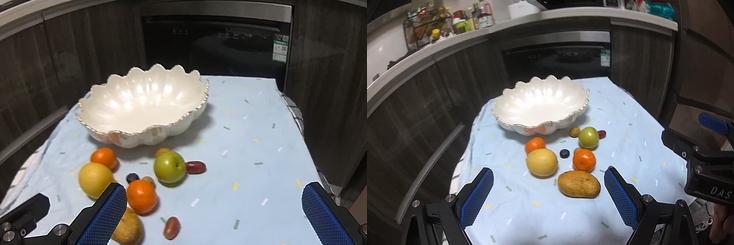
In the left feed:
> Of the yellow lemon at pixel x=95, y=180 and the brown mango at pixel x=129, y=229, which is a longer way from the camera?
The yellow lemon is more distant.
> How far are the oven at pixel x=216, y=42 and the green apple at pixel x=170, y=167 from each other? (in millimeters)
Somewhere around 506 millimeters.
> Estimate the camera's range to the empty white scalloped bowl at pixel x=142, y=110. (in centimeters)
47.4 centimeters, roughly.
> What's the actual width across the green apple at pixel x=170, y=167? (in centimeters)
About 4.9 centimeters.
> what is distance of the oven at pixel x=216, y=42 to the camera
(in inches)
The depth is 26.4 inches.
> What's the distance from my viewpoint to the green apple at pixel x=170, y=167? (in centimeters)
It's roughly 28.9 centimeters from the lens.
